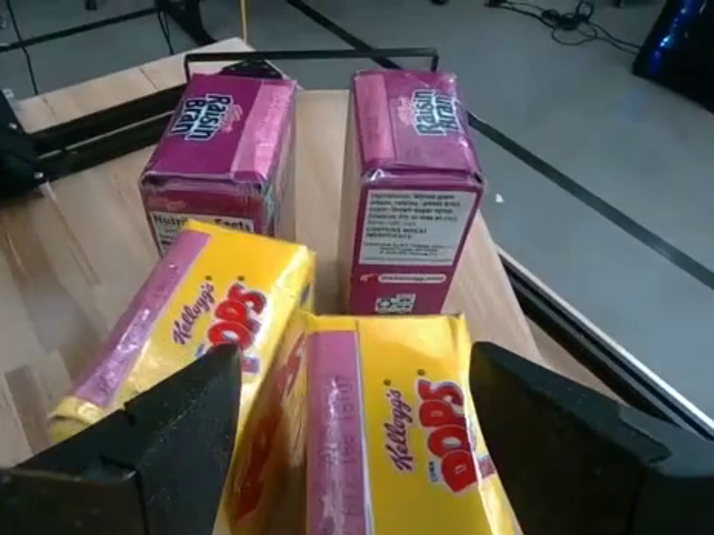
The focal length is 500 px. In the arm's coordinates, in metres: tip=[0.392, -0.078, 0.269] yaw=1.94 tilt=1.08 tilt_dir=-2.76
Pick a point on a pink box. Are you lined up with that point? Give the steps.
Pink box: at (413, 182)
Going straight down, the gripper lands at: (361, 383)
Error right in the image ≈ 0.022 m
Error up in the image ≈ 0.076 m
Image right, in the arm's axes = (cos(yaw), sin(yaw)) = (cos(1.94), sin(1.94)) = (-0.361, 0.933)
Image up, in the arm's axes = (-sin(yaw), cos(yaw)) = (-0.933, -0.361)
Move = error right * image right + error up * image up = 0.022 * (-0.361, 0.933) + 0.076 * (-0.933, -0.361) = (-0.079, -0.007) m
New position = tip + move = (0.392, -0.078) + (-0.079, -0.007) = (0.313, -0.085) m
Length of the move = sqrt((-0.079)^2 + (-0.007)^2) = 0.079 m
Lined up (within 0.02 m)? 0.079 >= 0.02, so no
